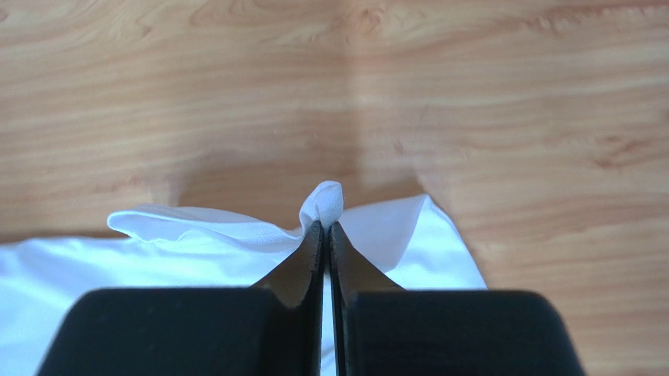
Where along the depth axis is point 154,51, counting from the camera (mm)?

204 mm

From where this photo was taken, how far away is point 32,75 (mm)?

213 mm

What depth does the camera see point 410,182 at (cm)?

21 cm

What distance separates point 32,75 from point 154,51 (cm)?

8 cm

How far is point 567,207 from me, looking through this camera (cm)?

21 cm

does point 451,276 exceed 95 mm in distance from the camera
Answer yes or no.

yes

